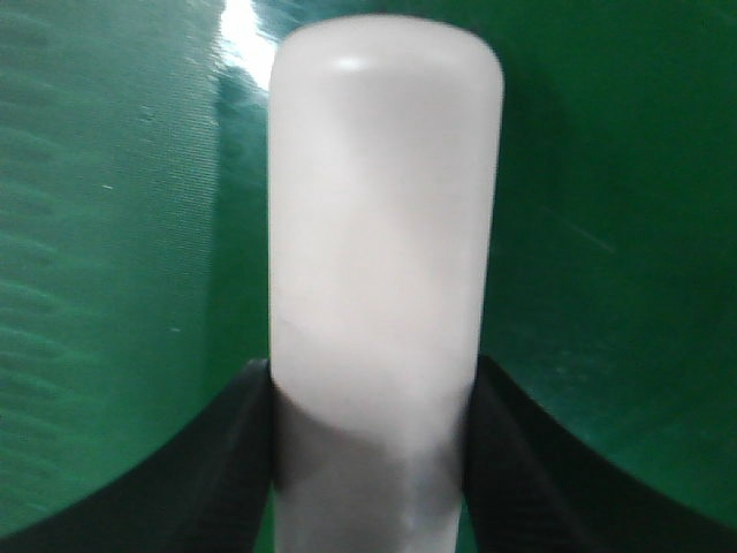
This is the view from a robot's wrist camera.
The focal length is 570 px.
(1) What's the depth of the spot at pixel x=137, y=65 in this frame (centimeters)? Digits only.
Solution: 19.0
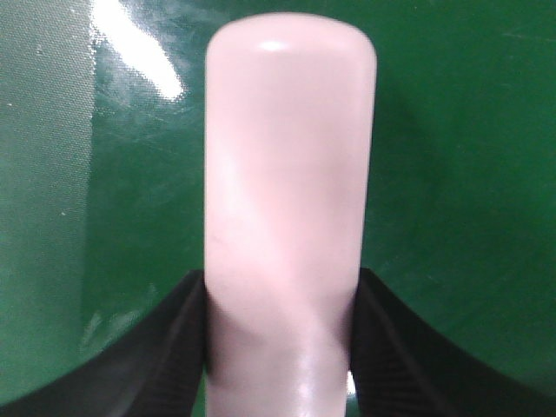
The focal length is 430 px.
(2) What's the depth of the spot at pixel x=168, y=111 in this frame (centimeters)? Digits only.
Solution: 20.9
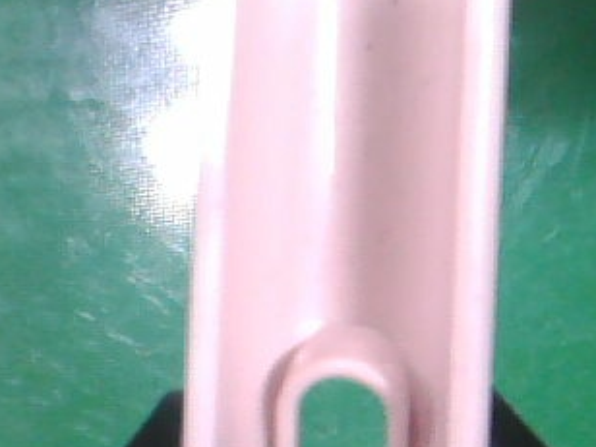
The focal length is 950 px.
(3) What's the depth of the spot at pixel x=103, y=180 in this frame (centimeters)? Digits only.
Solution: 21.8
